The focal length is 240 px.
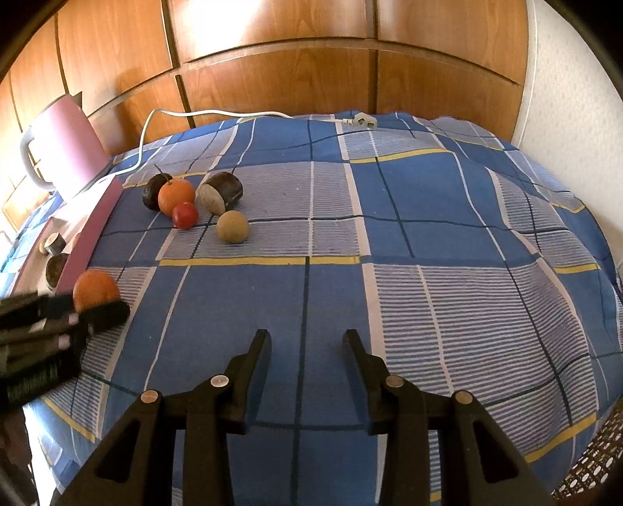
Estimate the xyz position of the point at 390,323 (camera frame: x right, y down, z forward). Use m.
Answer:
(0.049, 0.030, 0.131)

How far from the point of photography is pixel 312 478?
0.078 metres

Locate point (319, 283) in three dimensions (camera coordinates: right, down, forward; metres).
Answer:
(0.008, 0.008, 0.154)

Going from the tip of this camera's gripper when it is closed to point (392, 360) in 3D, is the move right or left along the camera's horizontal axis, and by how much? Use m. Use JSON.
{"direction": "right", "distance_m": 0.045}

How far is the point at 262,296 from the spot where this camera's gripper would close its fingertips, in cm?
4.1

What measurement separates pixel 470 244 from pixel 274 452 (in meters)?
0.205

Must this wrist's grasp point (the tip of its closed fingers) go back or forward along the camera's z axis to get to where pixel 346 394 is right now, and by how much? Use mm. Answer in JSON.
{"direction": "back", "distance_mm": 23}

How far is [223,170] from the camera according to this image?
267mm

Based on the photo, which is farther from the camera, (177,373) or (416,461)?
(177,373)

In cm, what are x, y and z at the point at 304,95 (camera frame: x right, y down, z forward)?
(-0.3, -34.3, 37.3)

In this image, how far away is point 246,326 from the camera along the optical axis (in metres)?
0.137

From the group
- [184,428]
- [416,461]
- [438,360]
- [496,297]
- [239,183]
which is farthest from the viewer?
[239,183]

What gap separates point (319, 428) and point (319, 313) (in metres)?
0.066

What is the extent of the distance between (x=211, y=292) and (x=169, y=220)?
11.8 centimetres

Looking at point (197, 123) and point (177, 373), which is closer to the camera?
point (177, 373)

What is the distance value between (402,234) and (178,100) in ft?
1.702

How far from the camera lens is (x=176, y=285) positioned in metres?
0.160

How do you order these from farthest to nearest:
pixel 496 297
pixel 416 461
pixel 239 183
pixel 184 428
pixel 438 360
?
pixel 239 183
pixel 496 297
pixel 438 360
pixel 184 428
pixel 416 461

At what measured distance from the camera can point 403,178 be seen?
229 millimetres

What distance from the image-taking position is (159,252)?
0.185 m

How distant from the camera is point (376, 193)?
215mm

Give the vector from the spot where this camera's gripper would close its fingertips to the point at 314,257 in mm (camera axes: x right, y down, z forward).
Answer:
(4, -46, 39)

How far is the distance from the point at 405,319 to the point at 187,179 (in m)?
0.290

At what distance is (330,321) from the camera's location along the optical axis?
0.135 metres

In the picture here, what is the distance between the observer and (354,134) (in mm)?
260

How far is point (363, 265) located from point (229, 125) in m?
0.372
